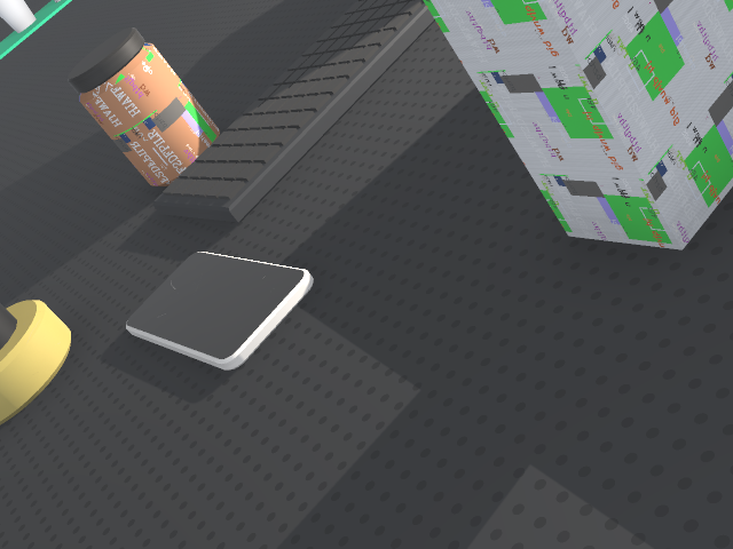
What is the depth value of the jar at pixel (143, 106) (centimetres)? Return JSON.
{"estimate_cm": 80.4}
Order the spot at (375, 546) and the spot at (1, 414) by distance to the camera: which is closest? Return JSON.
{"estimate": "spot at (375, 546)"}
I want to know how far the phone at pixel (219, 307) is from the camera. In centimetres, please. Return JSON.
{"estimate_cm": 59.7}
Could you figure out which of the spot at (607, 119) and the spot at (227, 283) is farther away? Return JSON.
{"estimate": "spot at (227, 283)"}
Estimate how far from the lens the spot at (580, 196) is. In centimetres, please. Return JSON.
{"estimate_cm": 43.2}
How far away does the spot at (321, 178) sit from the point where this was shot (centimetres)? Return JSON.
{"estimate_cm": 67.6}
Give me the range from the camera to the spot at (584, 440). In centimetres, please. Return JSON.
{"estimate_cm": 36.4}
Estimate how far the phone at pixel (219, 307) lies from the spot at (584, 440) in the physical scene. In centimetres, please. Return JSON.
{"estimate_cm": 28.8}
